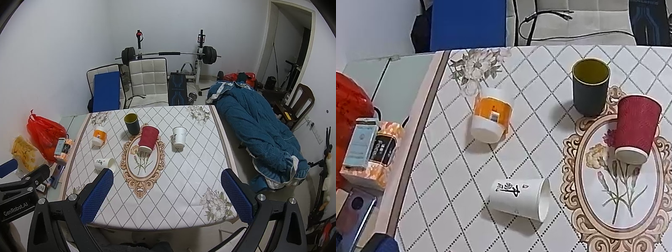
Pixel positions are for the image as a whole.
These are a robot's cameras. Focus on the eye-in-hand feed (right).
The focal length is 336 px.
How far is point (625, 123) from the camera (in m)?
0.576
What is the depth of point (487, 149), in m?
0.644
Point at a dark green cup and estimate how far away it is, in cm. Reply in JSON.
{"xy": [591, 86], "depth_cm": 58.4}
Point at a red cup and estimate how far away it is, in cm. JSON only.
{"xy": [636, 129], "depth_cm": 56.4}
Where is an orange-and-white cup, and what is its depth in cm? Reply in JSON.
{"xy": [492, 115], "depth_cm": 61.0}
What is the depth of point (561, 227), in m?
0.545
